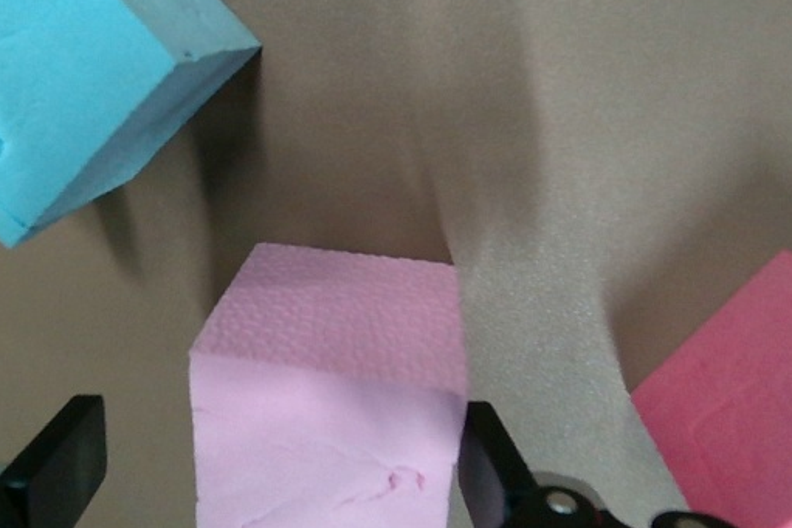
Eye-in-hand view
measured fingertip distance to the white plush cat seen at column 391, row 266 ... Not found
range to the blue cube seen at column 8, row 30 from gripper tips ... 119 millimetres
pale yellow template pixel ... Not visible
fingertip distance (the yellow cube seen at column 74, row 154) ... Not in view
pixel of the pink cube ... column 332, row 421
